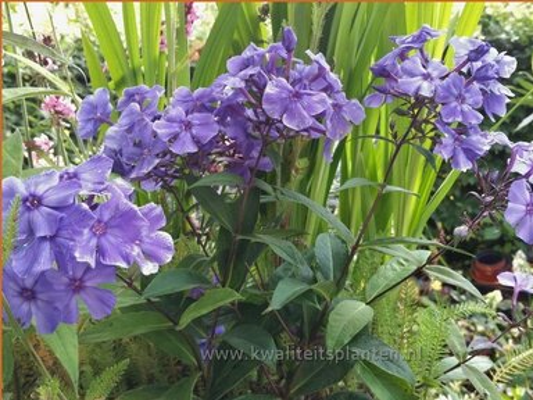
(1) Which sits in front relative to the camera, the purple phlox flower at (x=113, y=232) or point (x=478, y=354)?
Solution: the purple phlox flower at (x=113, y=232)
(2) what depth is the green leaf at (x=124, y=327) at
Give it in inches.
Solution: 24 in
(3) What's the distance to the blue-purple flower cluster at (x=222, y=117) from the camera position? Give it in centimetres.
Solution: 62 cm
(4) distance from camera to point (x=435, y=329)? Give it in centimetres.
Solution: 67 cm
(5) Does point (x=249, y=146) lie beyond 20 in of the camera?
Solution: yes
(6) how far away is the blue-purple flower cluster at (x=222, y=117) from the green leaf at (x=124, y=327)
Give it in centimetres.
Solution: 12 cm
